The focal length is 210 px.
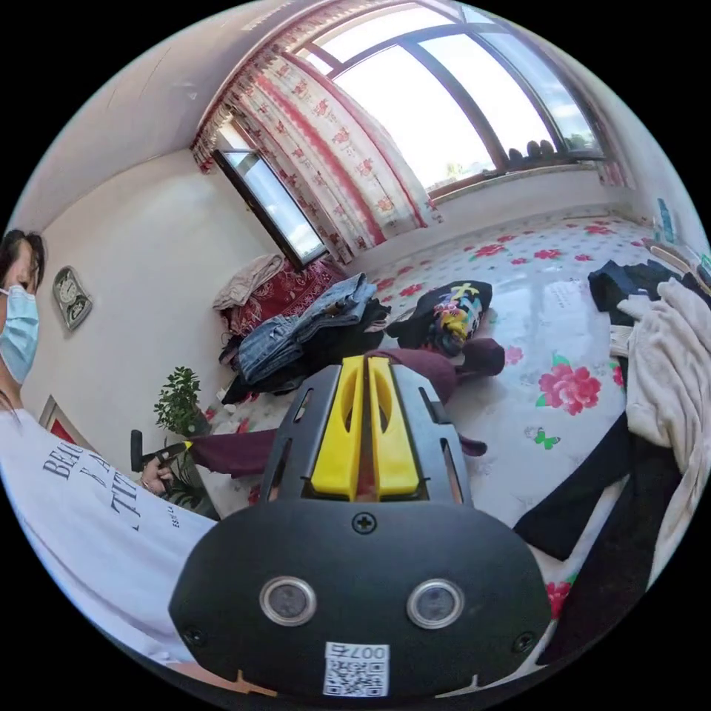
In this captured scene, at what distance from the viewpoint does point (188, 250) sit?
55.40 inches

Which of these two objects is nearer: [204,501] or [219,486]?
[219,486]

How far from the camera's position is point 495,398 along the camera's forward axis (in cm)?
41.7

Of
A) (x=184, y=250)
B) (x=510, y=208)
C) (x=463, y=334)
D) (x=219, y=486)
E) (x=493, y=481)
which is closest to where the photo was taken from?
(x=493, y=481)

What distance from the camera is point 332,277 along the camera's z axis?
1.973 metres

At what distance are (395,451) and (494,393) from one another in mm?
487

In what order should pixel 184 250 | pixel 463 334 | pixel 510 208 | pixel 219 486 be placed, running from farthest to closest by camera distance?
1. pixel 184 250
2. pixel 510 208
3. pixel 219 486
4. pixel 463 334

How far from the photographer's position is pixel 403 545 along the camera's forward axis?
0.038m

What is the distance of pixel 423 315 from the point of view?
1.917ft

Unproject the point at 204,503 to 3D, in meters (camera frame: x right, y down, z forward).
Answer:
(-1.145, 1.092, 1.135)

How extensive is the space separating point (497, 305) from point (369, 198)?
1.362m

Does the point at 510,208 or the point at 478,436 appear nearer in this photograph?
the point at 478,436

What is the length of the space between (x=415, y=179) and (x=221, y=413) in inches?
89.15

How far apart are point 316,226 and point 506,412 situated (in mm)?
1992

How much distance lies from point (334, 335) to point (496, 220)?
1.564m

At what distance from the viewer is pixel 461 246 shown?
4.292 feet

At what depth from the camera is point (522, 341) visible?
0.477m

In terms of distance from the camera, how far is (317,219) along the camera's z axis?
5.337 ft

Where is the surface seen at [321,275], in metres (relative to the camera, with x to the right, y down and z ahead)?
(-0.315, -0.825, 1.913)

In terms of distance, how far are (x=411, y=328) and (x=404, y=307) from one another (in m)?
0.448

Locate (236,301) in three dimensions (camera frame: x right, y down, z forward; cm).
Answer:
(-88.6, -45.3, 139.9)

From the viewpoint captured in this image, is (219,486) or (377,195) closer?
(219,486)

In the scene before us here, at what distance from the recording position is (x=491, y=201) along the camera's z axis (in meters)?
1.056
